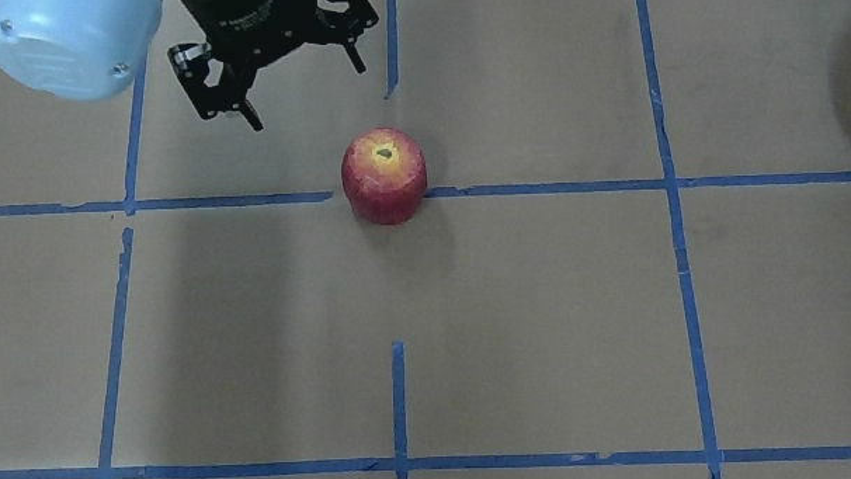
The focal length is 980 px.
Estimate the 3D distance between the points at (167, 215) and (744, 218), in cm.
51.2
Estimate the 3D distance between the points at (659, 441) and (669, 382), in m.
0.050
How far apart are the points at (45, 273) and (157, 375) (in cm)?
14.4
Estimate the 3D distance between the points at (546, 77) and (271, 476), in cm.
44.0
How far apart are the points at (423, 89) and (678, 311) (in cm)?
30.7
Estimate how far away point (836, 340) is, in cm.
80.4
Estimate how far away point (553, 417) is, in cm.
79.3
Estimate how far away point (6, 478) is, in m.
0.797
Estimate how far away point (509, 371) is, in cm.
80.9
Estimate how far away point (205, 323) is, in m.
0.841
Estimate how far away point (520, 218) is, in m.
0.866
